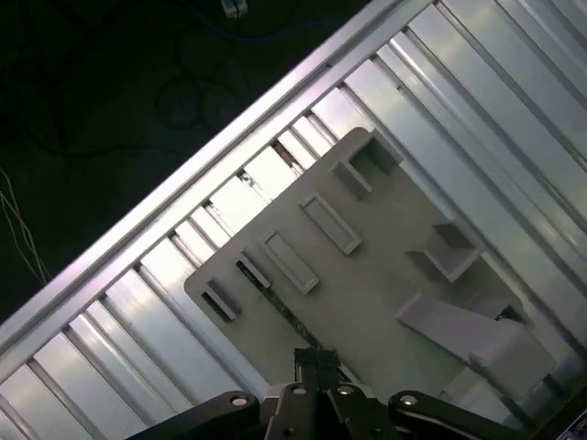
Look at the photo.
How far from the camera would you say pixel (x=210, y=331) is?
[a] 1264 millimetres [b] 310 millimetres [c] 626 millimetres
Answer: b
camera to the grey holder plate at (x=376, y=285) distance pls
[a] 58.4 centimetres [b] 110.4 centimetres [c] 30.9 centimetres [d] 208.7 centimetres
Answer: c
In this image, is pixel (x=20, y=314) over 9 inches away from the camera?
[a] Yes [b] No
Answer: a
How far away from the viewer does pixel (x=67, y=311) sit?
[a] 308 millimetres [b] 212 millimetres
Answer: a
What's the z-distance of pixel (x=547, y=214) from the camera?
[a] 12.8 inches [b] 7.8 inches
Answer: a
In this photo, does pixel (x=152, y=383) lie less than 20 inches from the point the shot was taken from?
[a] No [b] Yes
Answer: b
